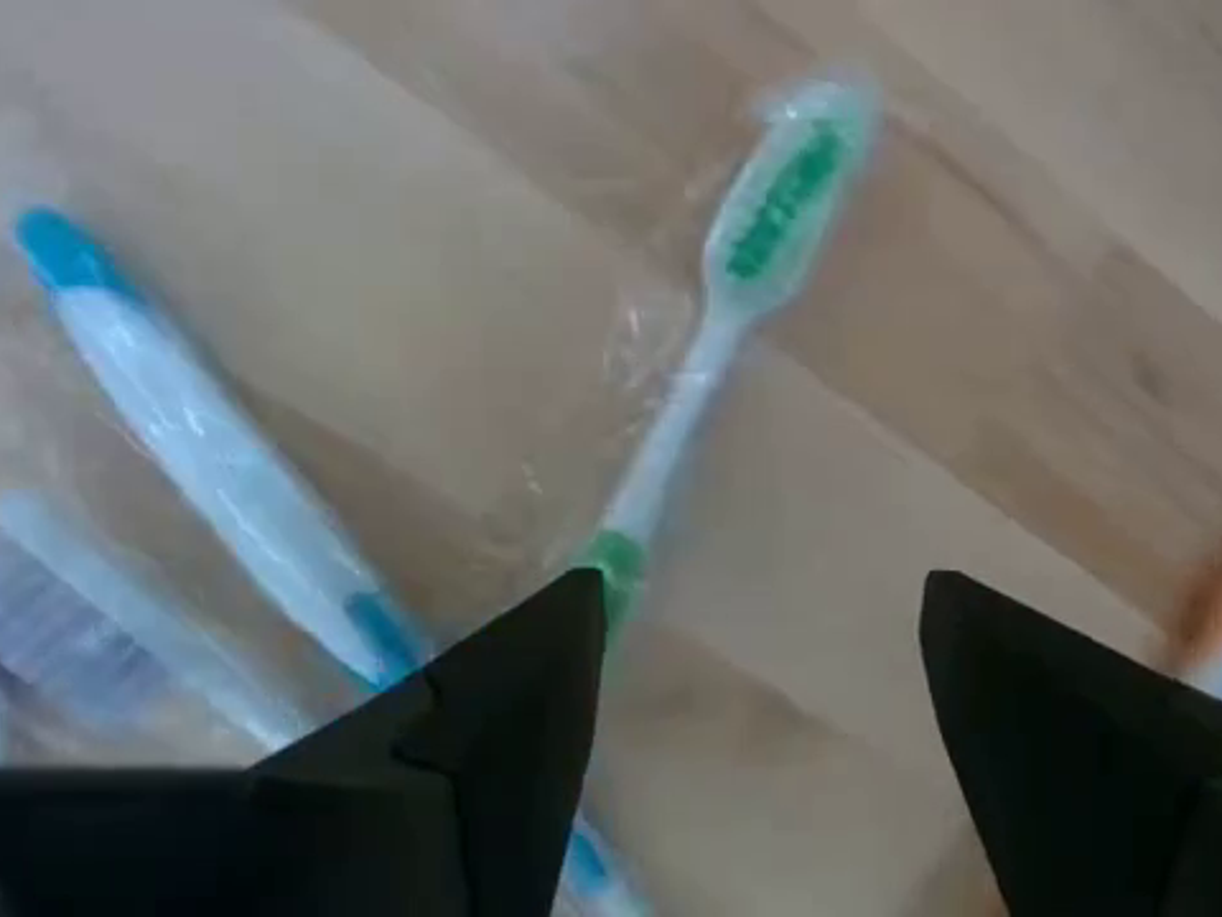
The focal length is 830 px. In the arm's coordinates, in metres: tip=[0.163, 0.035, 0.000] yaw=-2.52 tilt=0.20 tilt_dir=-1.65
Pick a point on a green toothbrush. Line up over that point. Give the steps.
Green toothbrush: pixel (724, 332)
Going straight down, the gripper lands at: (743, 567)
Error right in the image ≈ -0.004 m
Error up in the image ≈ 0.035 m
Image right, in the arm's axes = (cos(yaw), sin(yaw)) = (cos(-2.52), sin(-2.52)) = (-0.813, -0.582)
Image up, in the arm's axes = (-sin(yaw), cos(yaw)) = (0.582, -0.813)
Move = error right · image right + error up · image up = -0.004 · (-0.813, -0.582) + 0.035 · (0.582, -0.813) = (0.024, -0.026) m
Target = tip + move = (0.163, 0.035) + (0.024, -0.026) = (0.187, 0.009) m
Distance to move = √(0.024² + (-0.026)²) = 0.035 m
Lined up to begin with (within 0.02 m)? 0.035 ≥ 0.02, so no
